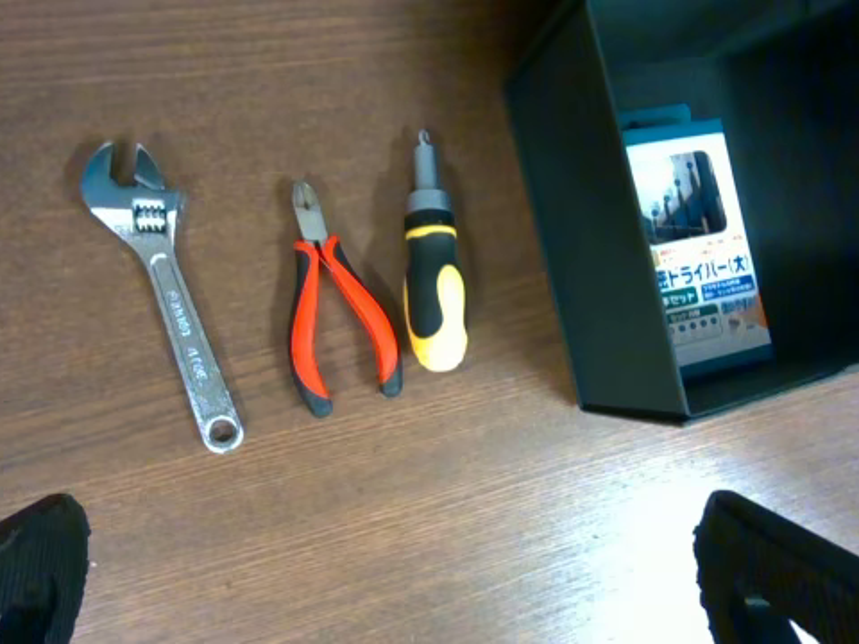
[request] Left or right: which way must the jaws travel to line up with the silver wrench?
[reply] left
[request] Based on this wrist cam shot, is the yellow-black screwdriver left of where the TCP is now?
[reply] No.
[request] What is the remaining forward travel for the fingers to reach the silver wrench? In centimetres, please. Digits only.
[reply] 18
